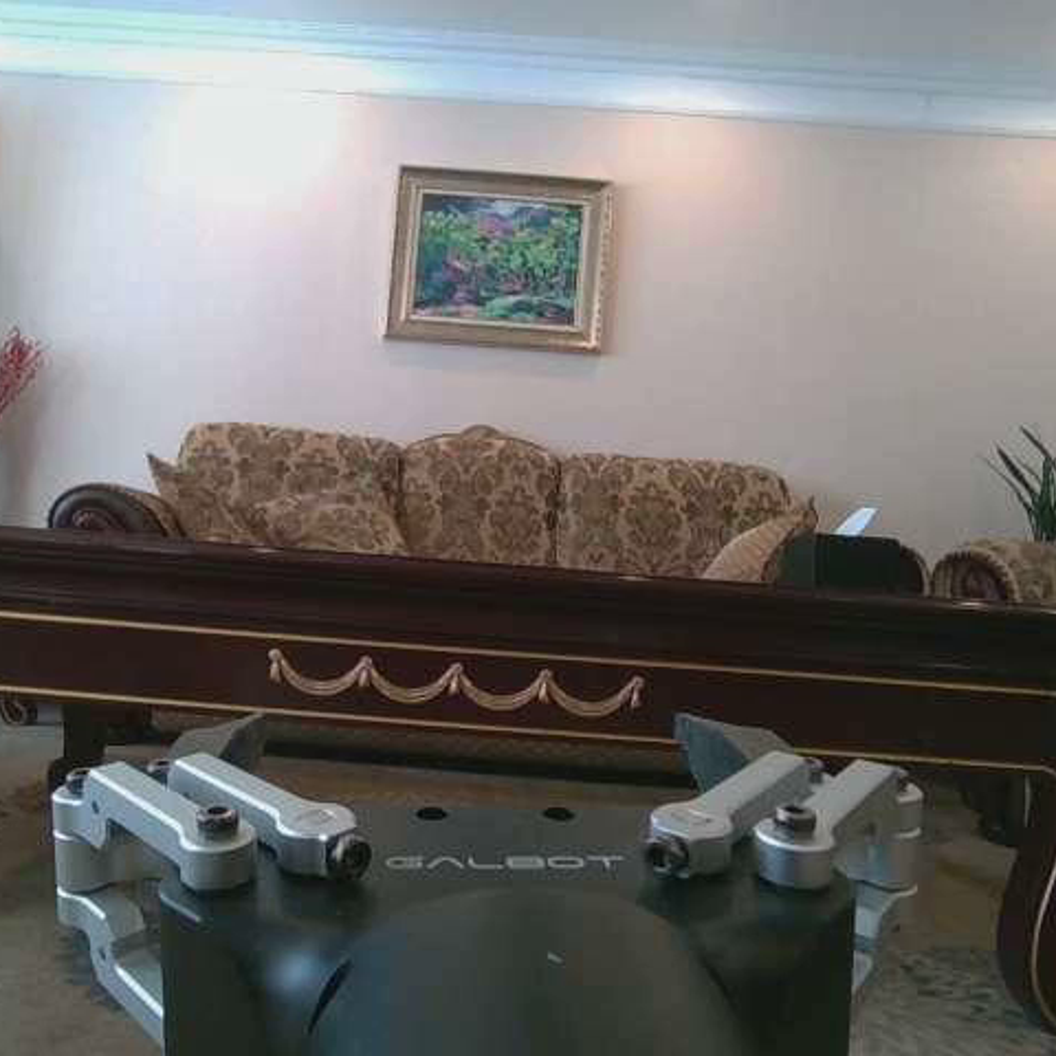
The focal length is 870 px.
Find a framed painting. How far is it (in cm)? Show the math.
Pixel: (498, 251)
Edge pixels: (394, 251), (607, 267)
Apparent size = √((607 - 394)² + (267 - 251)²) = 214 px
True size ≈ 79.6 cm
Depth = focal length · true size / apparent size = 870 · 79.6 / 214 = 323.6 cm
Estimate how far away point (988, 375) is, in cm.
317.1
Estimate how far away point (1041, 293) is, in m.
3.184
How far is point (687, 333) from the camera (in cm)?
320.3
